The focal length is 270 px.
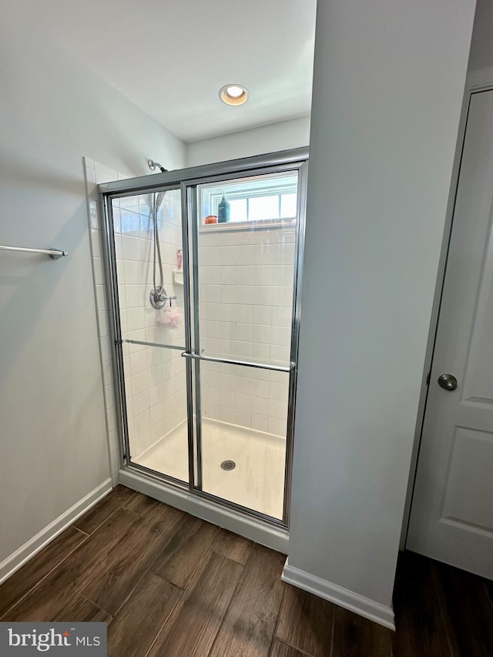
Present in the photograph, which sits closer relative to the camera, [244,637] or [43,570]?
[244,637]

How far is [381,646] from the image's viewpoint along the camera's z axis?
3.36 ft

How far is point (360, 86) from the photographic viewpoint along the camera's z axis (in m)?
0.83

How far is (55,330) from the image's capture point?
54.9 inches

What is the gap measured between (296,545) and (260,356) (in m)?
1.19

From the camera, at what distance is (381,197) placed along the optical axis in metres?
0.86

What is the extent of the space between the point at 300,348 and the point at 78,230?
1.35 m

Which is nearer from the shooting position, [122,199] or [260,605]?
[260,605]

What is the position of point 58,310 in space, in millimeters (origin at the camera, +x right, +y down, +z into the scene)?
(-979, -92, 1398)

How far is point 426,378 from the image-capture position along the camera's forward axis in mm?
1232

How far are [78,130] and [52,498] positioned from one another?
1.98 m

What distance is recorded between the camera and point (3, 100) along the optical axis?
3.70ft

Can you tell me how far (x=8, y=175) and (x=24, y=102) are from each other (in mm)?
343

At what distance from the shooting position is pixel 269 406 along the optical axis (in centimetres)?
224

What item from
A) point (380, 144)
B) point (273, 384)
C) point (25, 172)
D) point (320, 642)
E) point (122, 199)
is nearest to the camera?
point (380, 144)

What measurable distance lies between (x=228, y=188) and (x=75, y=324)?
1.23 m

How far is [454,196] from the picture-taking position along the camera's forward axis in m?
1.10

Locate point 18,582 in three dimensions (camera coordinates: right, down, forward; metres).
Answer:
(-1.05, 1.17, 1.24)

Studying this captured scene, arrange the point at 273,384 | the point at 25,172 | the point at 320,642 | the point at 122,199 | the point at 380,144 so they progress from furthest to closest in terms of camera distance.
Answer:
the point at 273,384 > the point at 122,199 > the point at 25,172 > the point at 320,642 > the point at 380,144

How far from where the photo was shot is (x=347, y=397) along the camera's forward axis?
3.29 ft

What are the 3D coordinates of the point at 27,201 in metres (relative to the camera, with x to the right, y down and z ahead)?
(-1.01, -0.59, 1.24)

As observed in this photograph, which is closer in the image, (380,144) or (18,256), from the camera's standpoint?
(380,144)

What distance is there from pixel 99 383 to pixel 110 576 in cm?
96
